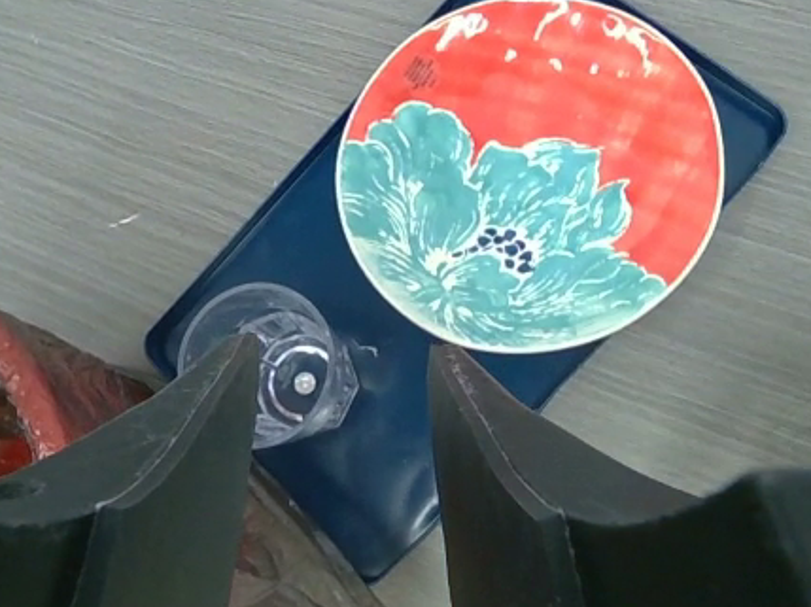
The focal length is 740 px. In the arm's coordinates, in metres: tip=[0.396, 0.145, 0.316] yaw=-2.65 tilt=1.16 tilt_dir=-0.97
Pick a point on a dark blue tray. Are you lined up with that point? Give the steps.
Dark blue tray: pixel (369, 462)
Going straight down, the gripper lands at: (472, 438)
Error right in the image ~ -0.062 m
Error up in the image ~ -0.013 m
Image right, in the arm's axes = (cos(yaw), sin(yaw)) = (cos(-2.65), sin(-2.65)) = (-0.882, -0.472)
Image up, in the arm's axes = (-sin(yaw), cos(yaw)) = (0.472, -0.882)
Move = error right * image right + error up * image up = -0.062 * (-0.882, -0.472) + (-0.013) * (0.472, -0.882) = (0.049, 0.041) m
Target = tip + move = (0.396, 0.145) + (0.049, 0.041) = (0.445, 0.186) m
Length of the move = sqrt(0.049**2 + 0.041**2) = 0.064 m
Lined up (within 0.02 m)? 0.064 >= 0.02, so no
